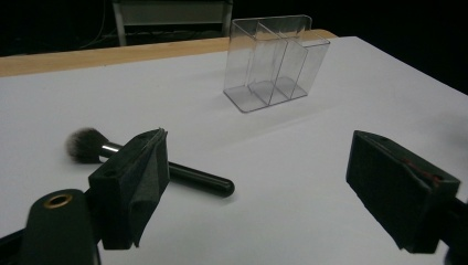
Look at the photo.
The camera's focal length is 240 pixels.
How wide is the organizer from the gripper's point of view (millimetres)? The organizer: about 132 millimeters.
What's the depth of the brush near column 197, row 178 in this frame (millimetres)? Approximately 221 millimeters.
